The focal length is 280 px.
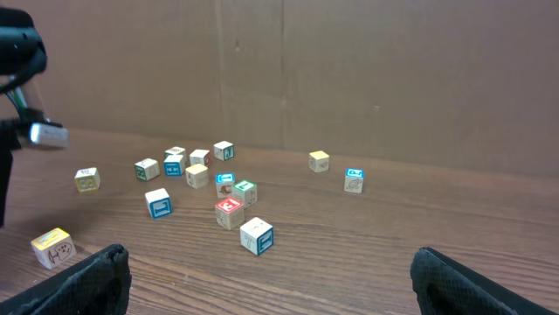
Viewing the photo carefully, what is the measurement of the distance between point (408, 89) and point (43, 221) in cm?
65.0

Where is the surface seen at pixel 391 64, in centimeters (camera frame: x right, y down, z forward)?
(21.5, -17.2, 52.8)

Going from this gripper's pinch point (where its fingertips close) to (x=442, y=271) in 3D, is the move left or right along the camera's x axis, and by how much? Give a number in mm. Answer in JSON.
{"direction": "right", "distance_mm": 47}

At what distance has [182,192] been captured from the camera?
0.488 metres

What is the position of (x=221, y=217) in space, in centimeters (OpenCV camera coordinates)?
(-7.9, 8.6, 40.1)

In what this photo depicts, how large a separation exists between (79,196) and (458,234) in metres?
0.597

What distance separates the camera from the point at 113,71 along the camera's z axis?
0.731 meters

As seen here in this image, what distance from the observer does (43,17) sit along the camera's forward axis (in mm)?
739

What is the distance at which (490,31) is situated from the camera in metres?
0.467

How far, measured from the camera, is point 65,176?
55.0cm

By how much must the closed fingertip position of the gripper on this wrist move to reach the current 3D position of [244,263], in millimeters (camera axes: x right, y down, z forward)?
(-38, 95, 246)

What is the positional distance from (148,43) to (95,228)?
0.453 meters

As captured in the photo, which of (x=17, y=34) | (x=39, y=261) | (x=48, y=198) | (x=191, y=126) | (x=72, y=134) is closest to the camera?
(x=17, y=34)

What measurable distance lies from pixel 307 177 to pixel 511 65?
396 millimetres

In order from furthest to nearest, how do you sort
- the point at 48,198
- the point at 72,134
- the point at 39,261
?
the point at 72,134
the point at 48,198
the point at 39,261

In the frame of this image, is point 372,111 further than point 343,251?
Yes

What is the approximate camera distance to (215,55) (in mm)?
620

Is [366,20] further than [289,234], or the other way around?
[366,20]

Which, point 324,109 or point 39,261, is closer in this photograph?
point 39,261

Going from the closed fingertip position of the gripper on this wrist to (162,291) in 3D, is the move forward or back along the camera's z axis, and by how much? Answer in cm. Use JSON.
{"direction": "forward", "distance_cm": 21.1}

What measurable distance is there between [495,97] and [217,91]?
21.74 inches

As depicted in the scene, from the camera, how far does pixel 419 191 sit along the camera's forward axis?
486 millimetres

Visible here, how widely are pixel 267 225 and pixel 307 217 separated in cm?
8.5

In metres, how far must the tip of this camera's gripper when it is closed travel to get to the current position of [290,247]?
0.285

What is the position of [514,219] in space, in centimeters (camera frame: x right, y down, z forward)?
(35.0, 9.2, 41.2)

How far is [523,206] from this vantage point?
1.449 feet

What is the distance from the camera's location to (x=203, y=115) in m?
0.691
